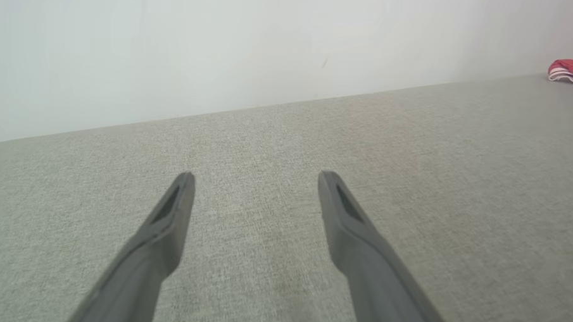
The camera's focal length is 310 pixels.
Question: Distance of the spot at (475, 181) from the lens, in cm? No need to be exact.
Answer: The camera is 23 cm from the spot at (475, 181).

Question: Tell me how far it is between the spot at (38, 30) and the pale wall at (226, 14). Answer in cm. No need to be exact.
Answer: They're about 27 cm apart.

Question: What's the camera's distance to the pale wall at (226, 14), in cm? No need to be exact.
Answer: About 47 cm.

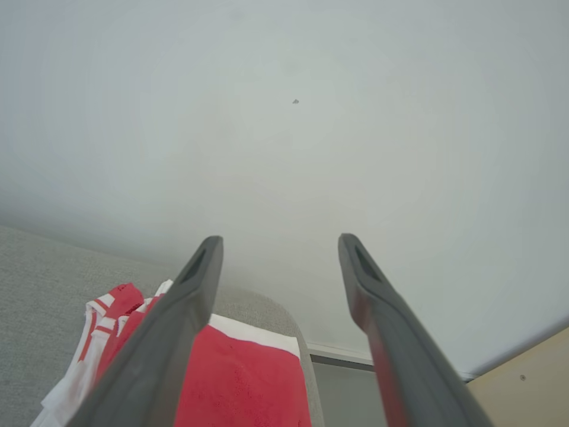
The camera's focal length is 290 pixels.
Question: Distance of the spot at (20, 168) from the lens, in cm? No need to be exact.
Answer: The camera is 38 cm from the spot at (20, 168).

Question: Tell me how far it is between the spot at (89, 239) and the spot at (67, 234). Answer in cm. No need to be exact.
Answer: They're about 3 cm apart.

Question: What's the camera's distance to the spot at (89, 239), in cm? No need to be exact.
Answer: About 44 cm.

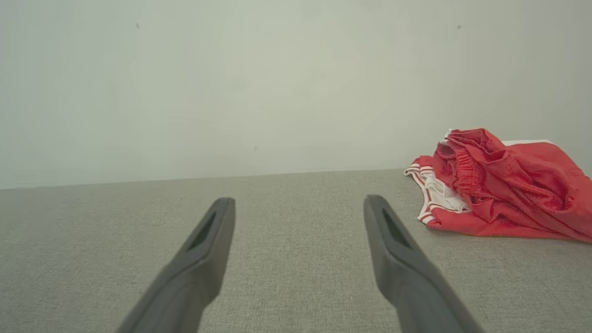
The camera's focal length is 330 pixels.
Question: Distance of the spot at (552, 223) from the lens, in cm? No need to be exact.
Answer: The camera is 29 cm from the spot at (552, 223).

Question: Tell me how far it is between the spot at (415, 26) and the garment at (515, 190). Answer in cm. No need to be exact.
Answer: They're about 39 cm apart.

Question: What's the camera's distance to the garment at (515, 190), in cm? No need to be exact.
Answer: About 30 cm.

